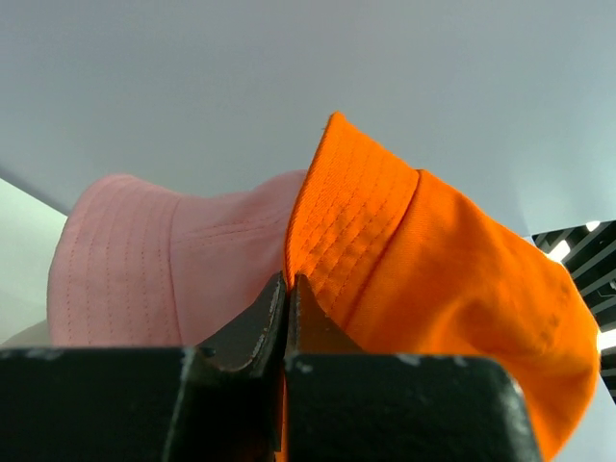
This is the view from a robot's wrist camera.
- The spot at column 101, row 128 is how far from the camera?
[A] 0.229 metres
[B] 1.028 metres
[C] 0.108 metres
[D] 0.485 metres
- D
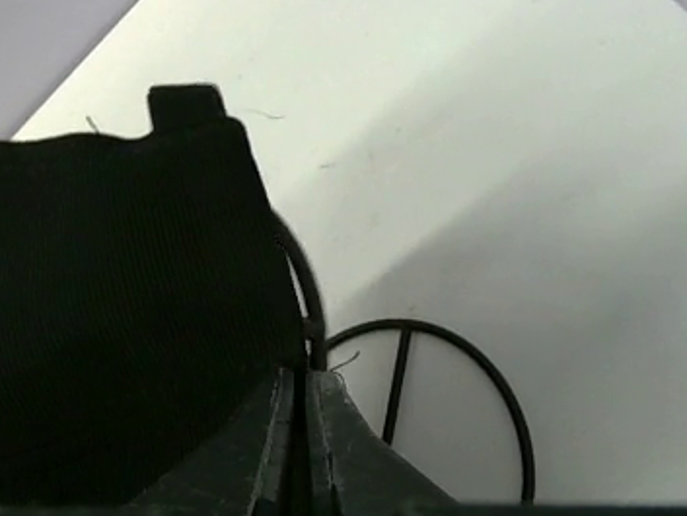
- The spot at column 74, row 254 is how far from the camera?
[A] 0.155 metres
[B] 0.222 metres
- A
